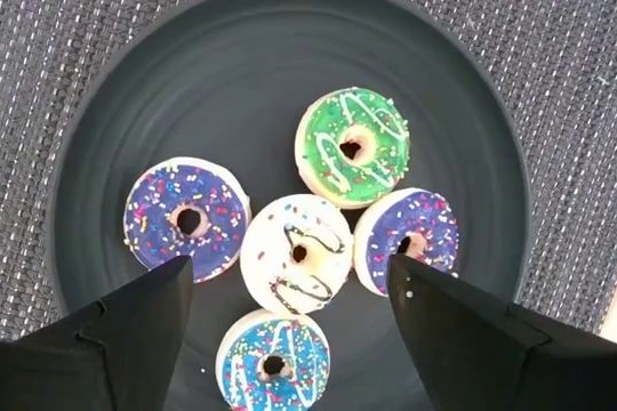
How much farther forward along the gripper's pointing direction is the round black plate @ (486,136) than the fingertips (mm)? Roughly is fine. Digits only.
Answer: 68
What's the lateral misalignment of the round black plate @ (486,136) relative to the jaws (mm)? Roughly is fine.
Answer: right 90
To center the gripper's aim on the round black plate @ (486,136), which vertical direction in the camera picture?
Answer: up
